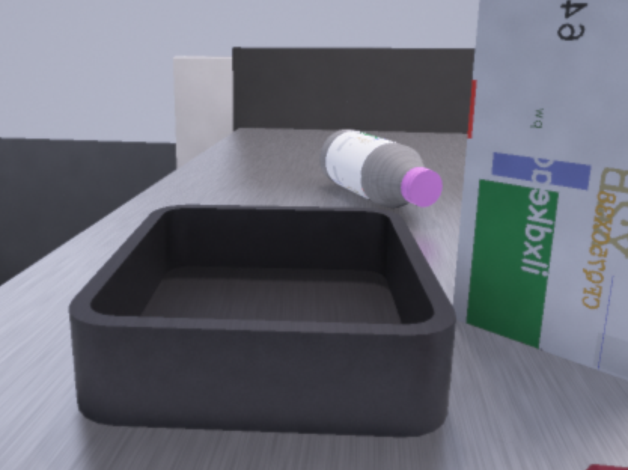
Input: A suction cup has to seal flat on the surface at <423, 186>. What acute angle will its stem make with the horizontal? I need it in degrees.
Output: 0
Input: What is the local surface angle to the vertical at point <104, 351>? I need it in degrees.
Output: 0
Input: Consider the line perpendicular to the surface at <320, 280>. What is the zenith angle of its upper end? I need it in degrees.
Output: 0
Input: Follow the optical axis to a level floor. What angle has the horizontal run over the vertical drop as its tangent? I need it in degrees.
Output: 71
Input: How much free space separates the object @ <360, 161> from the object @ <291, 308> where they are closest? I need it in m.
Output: 0.11
